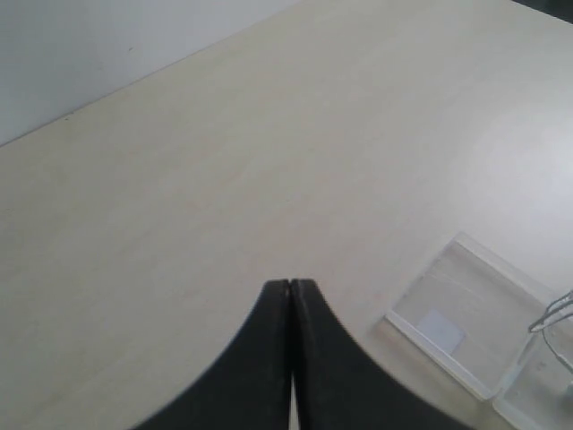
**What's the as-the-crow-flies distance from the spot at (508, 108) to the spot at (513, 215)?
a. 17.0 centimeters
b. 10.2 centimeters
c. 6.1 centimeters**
a. 17.0 centimeters

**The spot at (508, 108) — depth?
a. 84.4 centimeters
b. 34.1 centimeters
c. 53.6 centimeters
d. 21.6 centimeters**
c. 53.6 centimeters

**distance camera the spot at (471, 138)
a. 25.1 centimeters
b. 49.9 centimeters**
b. 49.9 centimeters

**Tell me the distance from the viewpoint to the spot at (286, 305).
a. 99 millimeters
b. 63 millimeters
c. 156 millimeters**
a. 99 millimeters

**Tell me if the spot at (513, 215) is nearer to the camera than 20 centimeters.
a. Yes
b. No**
b. No

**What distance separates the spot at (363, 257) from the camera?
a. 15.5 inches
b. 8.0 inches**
a. 15.5 inches

